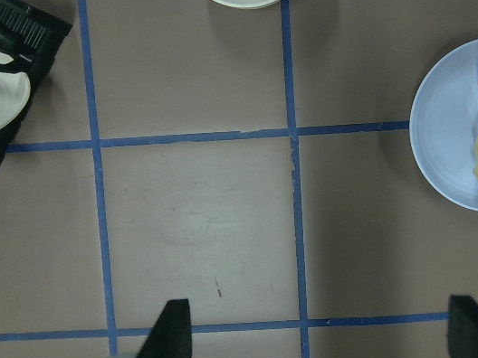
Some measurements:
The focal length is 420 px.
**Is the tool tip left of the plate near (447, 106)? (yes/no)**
yes

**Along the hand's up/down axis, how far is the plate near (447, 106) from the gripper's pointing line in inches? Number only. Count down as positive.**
-3.0

